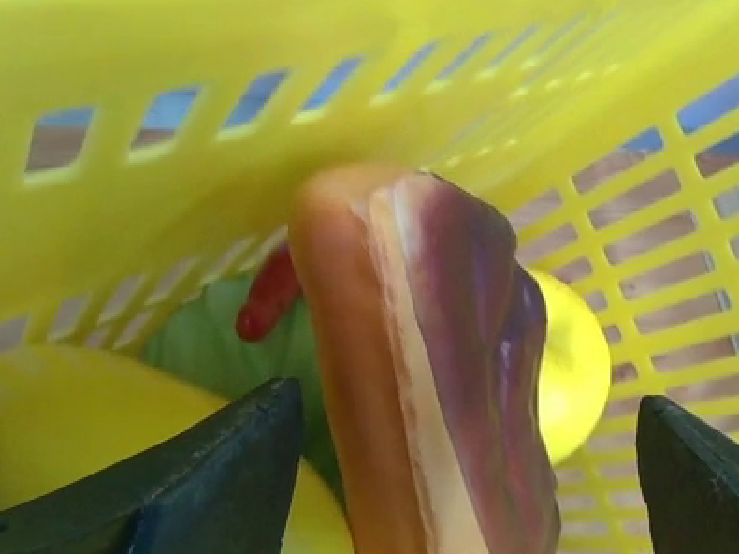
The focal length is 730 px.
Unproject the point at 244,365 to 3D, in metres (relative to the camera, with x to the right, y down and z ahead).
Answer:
(-0.035, 0.026, 0.215)

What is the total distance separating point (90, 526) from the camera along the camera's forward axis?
0.078m

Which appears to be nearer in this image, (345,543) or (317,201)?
(317,201)

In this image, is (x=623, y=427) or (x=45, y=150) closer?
(x=45, y=150)

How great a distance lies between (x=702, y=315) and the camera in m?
0.254

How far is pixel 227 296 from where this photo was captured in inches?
9.07

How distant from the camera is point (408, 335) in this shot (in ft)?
0.469

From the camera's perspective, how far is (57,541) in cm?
7.0

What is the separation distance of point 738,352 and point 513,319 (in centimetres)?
11.6

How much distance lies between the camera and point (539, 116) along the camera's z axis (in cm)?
24.3

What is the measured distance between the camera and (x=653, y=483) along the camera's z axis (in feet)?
0.410

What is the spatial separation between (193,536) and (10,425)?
9.2cm

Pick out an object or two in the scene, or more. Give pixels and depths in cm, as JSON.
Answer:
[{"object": "tan rind", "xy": [378, 399], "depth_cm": 14.7}]

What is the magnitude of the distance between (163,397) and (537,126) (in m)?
0.158

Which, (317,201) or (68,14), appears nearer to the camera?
(68,14)

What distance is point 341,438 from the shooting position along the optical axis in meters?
0.158

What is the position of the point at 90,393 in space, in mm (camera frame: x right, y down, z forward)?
(-63, 27, 174)

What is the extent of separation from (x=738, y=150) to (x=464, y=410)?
14.0 cm
